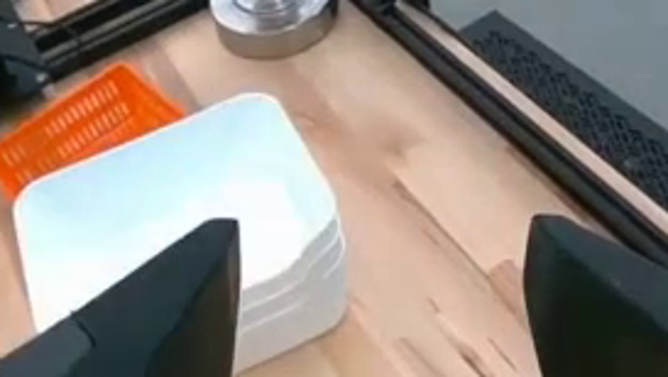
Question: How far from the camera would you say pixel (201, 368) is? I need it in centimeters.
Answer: 8.4 centimeters.

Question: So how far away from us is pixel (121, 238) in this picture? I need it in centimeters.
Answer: 56.4 centimeters.

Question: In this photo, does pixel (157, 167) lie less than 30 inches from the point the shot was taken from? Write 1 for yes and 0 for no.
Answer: 1

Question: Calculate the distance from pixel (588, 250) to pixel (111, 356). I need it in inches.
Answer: 2.2 inches.

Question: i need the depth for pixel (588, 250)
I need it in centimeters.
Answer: 9.5 centimeters.

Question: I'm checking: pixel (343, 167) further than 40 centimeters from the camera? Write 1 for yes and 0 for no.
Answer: 1

